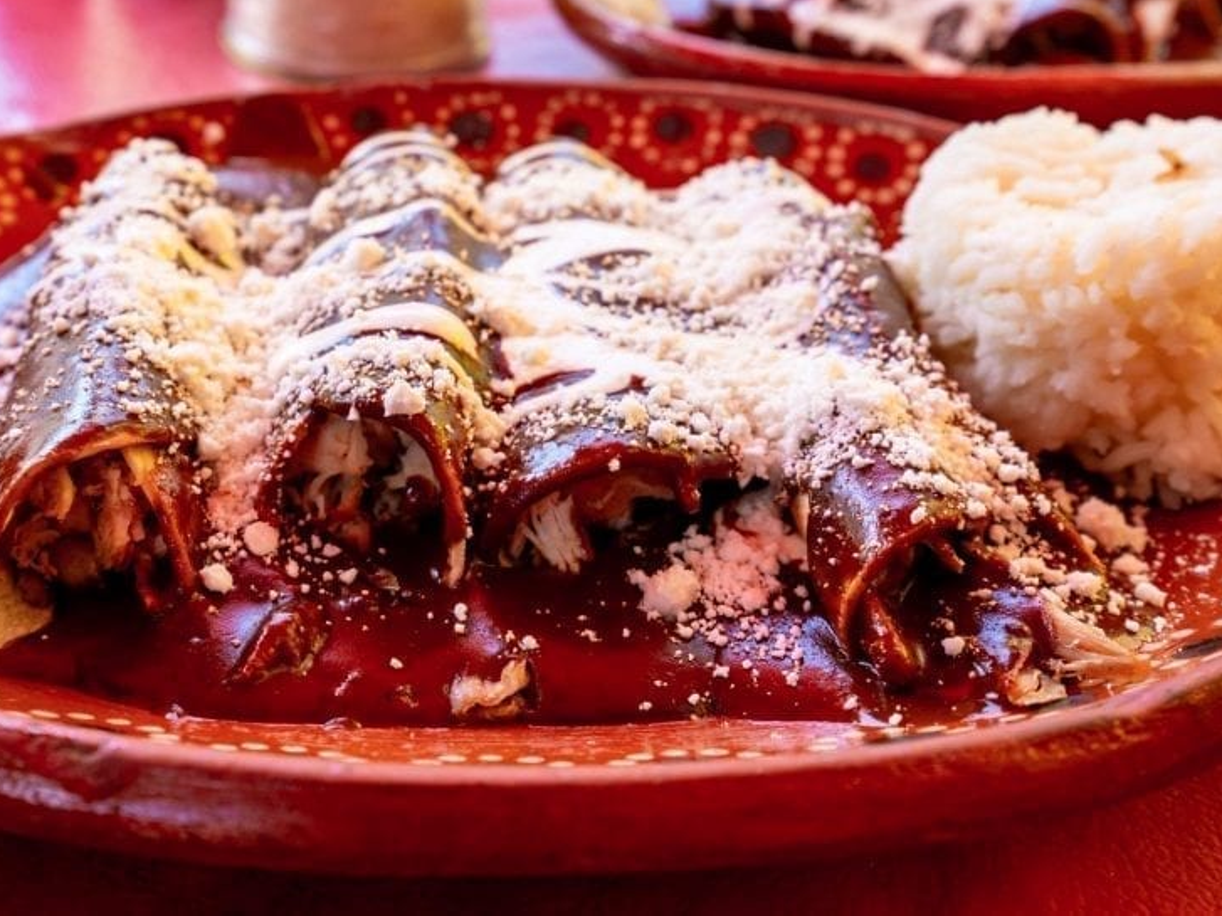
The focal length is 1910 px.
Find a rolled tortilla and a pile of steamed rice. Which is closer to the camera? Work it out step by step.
Rolled tortilla: at (101, 409), depth ≈ 28.0 cm
Pile of steamed rice: at (1135, 293), depth ≈ 31.2 cm
Comparison: 28.0 < 31.2
Closer: rolled tortilla
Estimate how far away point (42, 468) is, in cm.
27.2
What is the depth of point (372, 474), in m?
0.29
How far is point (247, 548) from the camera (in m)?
0.28
